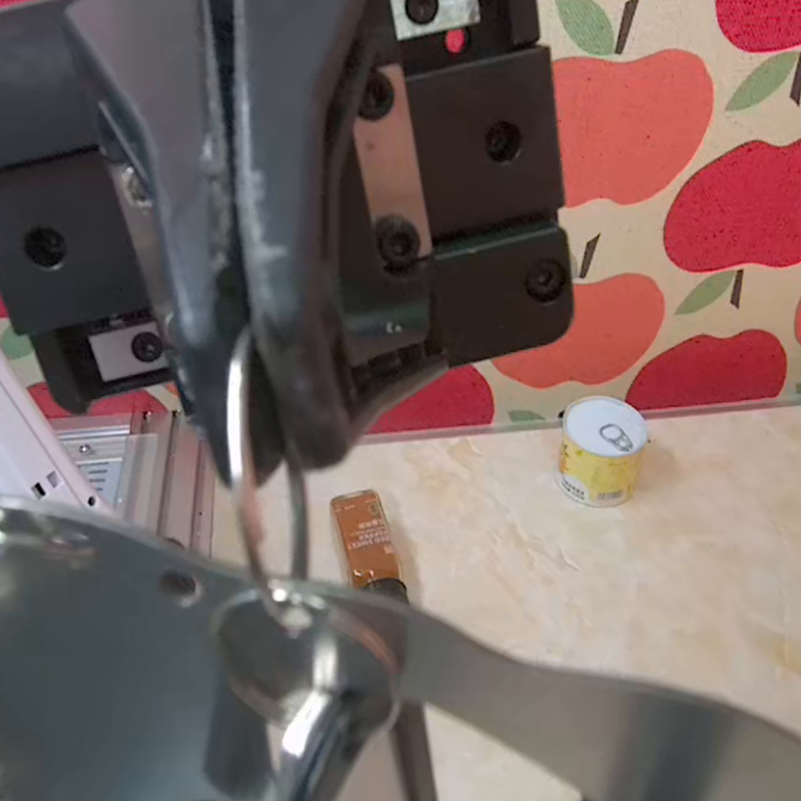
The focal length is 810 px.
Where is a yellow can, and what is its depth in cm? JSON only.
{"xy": [601, 449], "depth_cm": 70.9}
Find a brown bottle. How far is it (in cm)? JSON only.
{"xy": [365, 542], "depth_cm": 65.1}
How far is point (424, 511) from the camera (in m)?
0.731
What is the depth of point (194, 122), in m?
0.085
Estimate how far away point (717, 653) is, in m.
0.625
